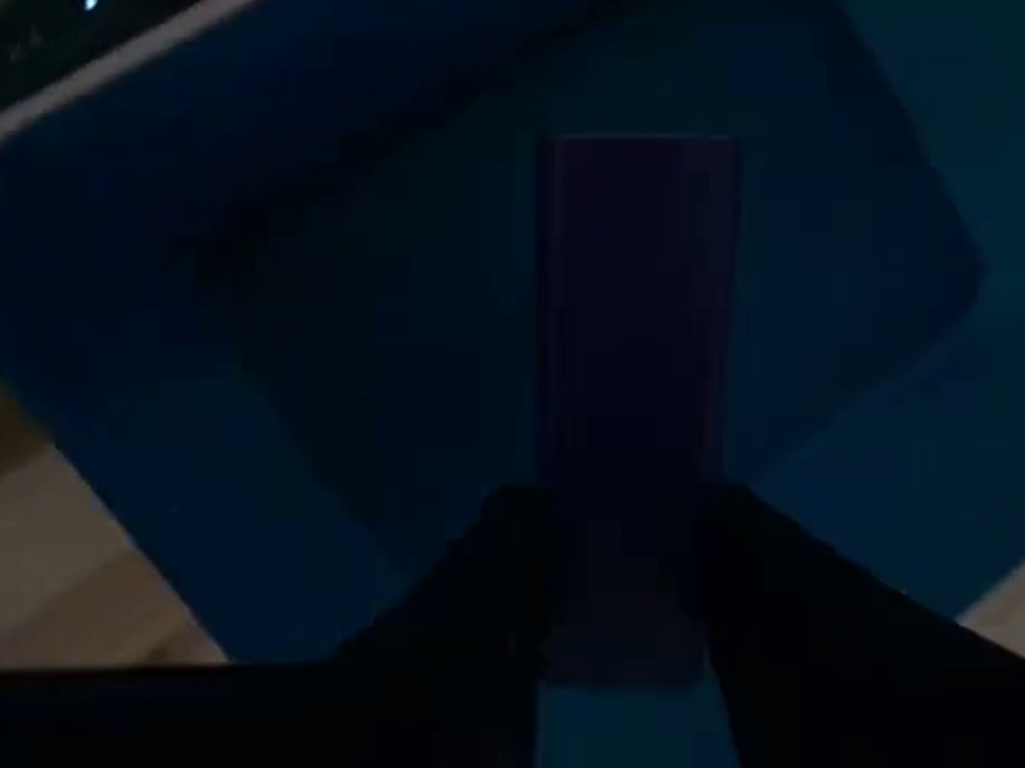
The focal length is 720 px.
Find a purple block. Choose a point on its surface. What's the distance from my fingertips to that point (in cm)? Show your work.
Where the fingertips would meet: at (622, 519), depth ≈ 11.0 cm
Purple block: at (636, 189), depth ≈ 8.5 cm
Forward = object depth − fingertip depth = 8.5 − 11.0 = -2.5 cm
Right of the fingertips ≈ -0.1 cm
Down from the fingertips ≈ -4.3 cm
Straight-line distance = √(forward² + right² + down²) = √((-2.5)² + (-0.1)² + (-4.3)²) = 5.0 cm
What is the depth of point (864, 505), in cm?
15.7
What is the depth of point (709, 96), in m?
0.164
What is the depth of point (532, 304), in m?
0.160
